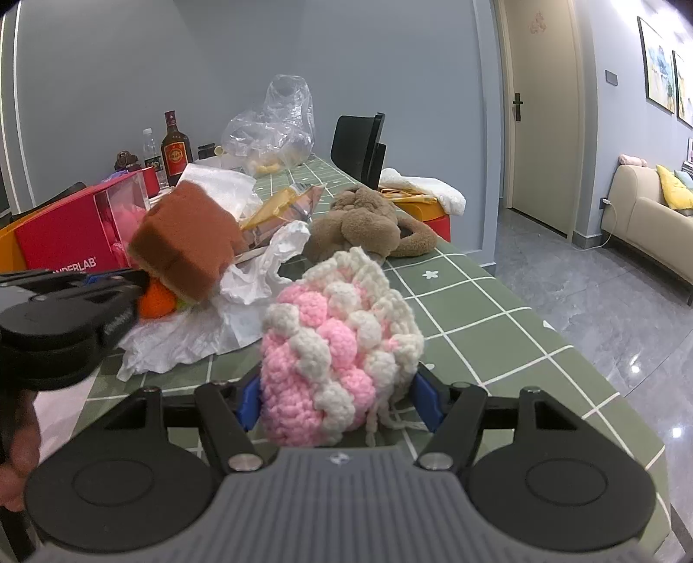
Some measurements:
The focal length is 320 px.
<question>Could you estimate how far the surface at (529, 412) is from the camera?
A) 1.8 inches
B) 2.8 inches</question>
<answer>B</answer>
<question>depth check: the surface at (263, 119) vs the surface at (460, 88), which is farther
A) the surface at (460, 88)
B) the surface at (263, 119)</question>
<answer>A</answer>
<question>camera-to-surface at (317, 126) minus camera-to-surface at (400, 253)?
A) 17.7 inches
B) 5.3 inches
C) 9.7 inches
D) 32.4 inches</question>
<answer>D</answer>
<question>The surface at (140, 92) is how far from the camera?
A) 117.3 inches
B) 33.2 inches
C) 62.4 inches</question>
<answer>B</answer>
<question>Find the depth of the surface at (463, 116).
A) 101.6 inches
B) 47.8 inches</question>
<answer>B</answer>
